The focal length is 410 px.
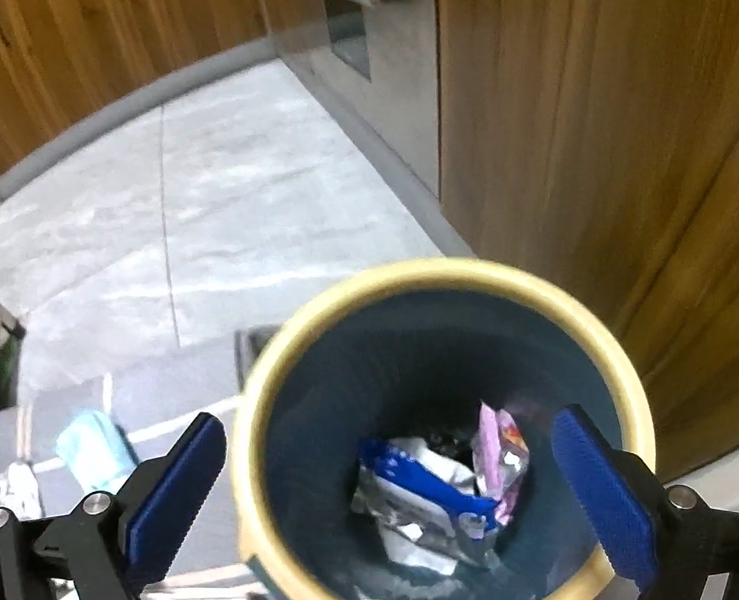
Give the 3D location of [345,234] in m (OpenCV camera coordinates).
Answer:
(-0.042, -0.111, 0.698)

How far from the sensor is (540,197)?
33.2 centimetres

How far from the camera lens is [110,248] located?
780 mm

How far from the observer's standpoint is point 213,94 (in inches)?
45.73

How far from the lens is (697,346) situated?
0.214 metres

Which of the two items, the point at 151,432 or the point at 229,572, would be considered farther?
the point at 151,432

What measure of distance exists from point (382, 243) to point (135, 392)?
46.7 cm

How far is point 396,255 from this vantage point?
660 mm

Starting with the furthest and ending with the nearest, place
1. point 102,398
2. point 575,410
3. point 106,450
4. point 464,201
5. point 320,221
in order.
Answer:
point 320,221 > point 464,201 > point 102,398 > point 106,450 > point 575,410

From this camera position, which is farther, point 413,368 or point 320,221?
point 320,221

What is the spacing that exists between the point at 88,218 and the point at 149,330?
1.632 ft

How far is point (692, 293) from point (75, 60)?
1.563 meters

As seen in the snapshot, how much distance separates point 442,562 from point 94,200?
1.123 m

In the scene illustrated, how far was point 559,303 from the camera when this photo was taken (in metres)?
0.262

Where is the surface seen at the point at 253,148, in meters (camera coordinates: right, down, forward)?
(-0.279, -0.359, 0.911)

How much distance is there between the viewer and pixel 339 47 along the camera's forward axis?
0.643 m

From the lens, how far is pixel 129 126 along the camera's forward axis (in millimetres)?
1152

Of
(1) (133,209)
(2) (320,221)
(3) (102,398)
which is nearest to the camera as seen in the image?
(3) (102,398)

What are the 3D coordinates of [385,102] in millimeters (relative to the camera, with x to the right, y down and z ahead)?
(21, -298, 573)

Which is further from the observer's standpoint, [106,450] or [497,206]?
[497,206]

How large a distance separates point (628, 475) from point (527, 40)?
30.1 centimetres

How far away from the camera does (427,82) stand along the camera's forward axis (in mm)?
426

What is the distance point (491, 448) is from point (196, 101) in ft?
4.314
